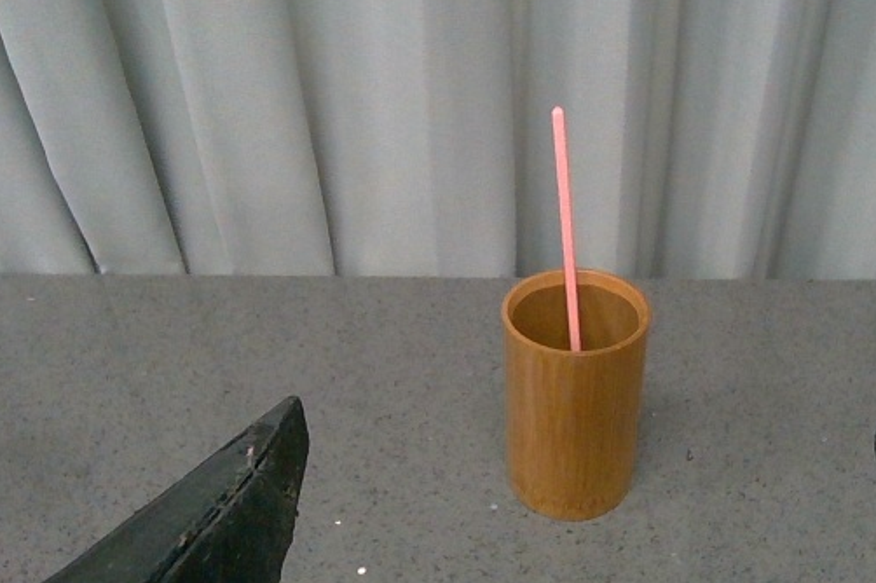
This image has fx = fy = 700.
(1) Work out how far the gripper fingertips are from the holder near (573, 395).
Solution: The gap is 26.8 centimeters.
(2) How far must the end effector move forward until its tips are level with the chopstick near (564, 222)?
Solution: The chopstick near (564, 222): 29.1 centimeters.
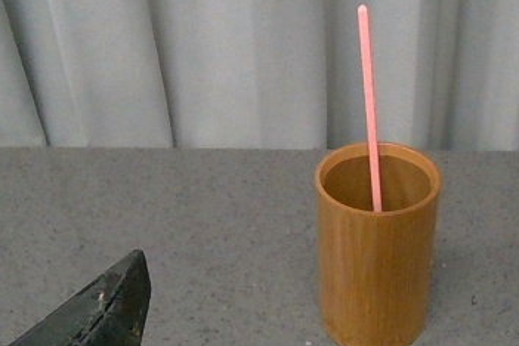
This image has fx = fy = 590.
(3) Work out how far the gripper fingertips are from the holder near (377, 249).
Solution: The gap is 26.8 centimeters.
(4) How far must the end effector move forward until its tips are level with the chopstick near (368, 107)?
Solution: The chopstick near (368, 107): 28.9 centimeters.
